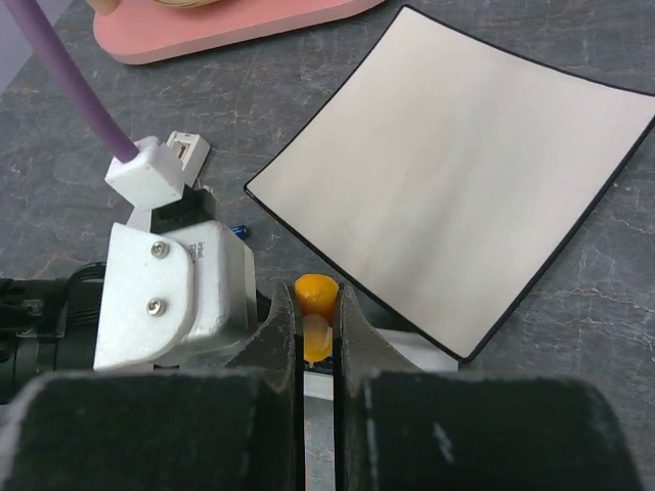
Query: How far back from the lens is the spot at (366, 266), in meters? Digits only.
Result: 0.283
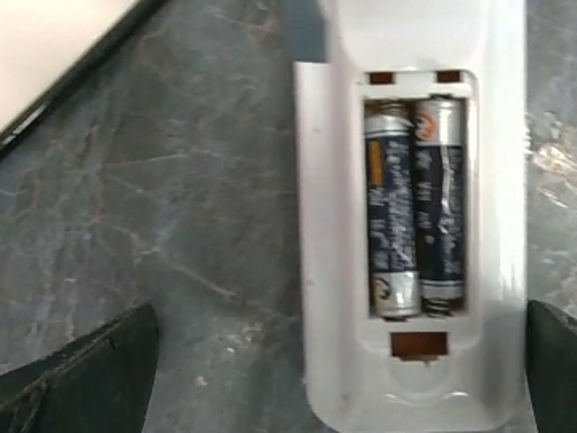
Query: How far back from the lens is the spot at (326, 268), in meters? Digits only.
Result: 0.132
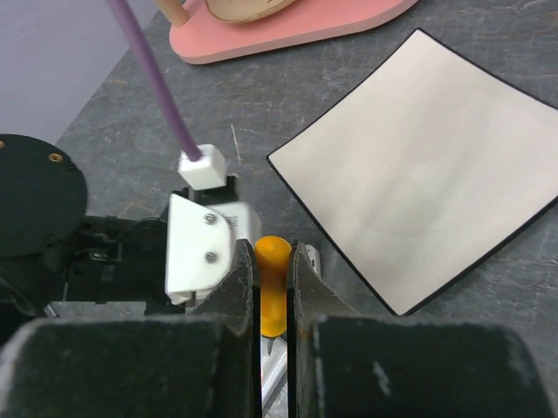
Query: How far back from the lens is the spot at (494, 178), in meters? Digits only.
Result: 0.285
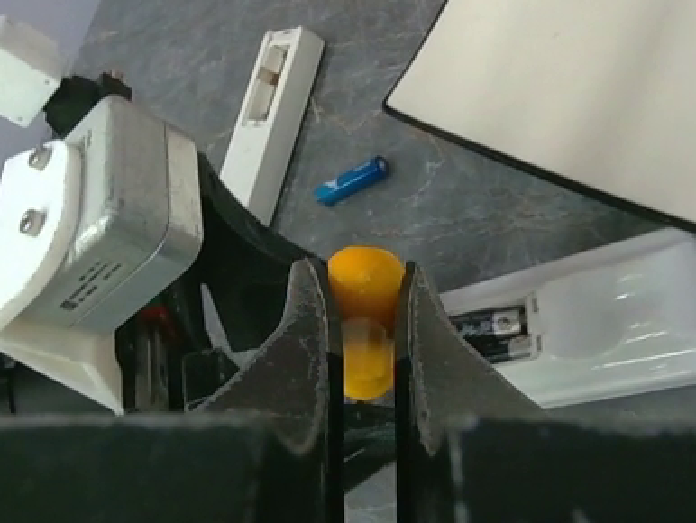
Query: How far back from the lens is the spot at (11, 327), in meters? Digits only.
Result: 0.158
